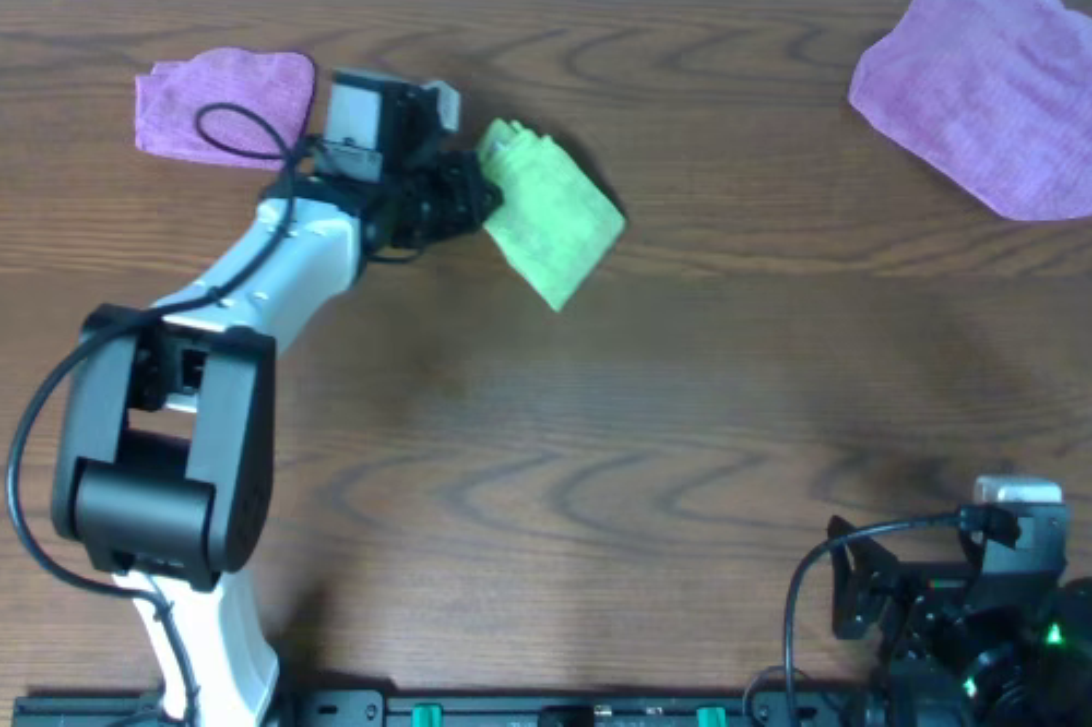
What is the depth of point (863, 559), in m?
0.595
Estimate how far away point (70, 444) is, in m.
0.491
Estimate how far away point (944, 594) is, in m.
0.578
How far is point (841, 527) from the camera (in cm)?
65.3
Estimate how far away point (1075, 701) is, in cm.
48.2
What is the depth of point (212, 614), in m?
0.563
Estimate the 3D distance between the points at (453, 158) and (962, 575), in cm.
48.7
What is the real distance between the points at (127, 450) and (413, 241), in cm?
39.0
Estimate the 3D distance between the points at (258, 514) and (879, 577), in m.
0.360
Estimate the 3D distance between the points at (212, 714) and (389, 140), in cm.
41.5
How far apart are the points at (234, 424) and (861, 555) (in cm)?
37.1
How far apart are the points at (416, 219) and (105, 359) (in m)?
0.346
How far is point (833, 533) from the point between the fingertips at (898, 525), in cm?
5.3
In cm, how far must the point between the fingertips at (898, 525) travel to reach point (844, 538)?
6.1
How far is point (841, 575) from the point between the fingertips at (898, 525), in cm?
6.8
